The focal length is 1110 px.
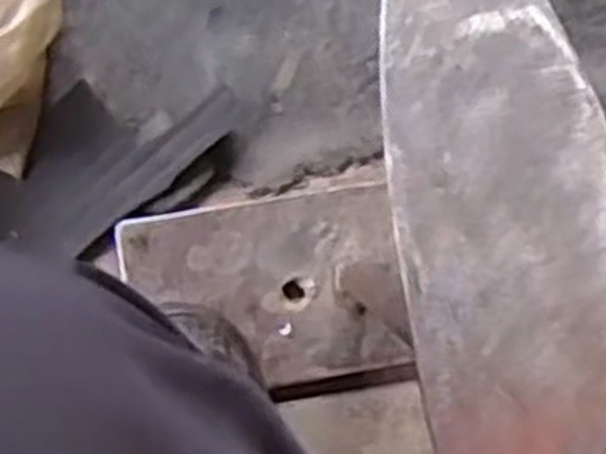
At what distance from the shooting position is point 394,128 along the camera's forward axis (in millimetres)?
248

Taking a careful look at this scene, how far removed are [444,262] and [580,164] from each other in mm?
37

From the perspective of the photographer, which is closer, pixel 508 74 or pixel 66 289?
pixel 66 289

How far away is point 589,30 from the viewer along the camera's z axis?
585 millimetres

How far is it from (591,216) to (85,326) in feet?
0.375

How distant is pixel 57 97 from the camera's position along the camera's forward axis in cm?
56.9

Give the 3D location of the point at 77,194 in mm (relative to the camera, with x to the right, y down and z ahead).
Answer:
(-118, -17, 574)

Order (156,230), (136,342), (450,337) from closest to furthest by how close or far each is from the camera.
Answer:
(136,342)
(450,337)
(156,230)

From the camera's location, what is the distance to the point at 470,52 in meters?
0.254

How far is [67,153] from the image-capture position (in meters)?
0.574

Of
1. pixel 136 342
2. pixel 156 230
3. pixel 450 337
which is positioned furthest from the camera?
pixel 156 230

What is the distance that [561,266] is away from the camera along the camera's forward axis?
9.71 inches

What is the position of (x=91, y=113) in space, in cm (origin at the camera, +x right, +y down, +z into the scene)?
(-11.1, -6.0, 57.1)

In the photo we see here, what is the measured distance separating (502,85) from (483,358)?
0.061 meters

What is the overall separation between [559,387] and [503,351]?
0.014m

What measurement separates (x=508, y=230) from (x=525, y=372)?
3.1cm

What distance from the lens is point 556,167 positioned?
24.9 cm

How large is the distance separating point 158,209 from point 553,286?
13.87 inches

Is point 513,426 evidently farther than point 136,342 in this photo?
Yes

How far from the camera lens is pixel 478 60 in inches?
10.00

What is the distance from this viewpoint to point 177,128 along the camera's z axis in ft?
1.891

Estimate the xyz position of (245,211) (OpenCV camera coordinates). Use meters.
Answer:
(-0.030, -0.008, 0.580)

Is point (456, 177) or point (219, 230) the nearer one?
point (456, 177)
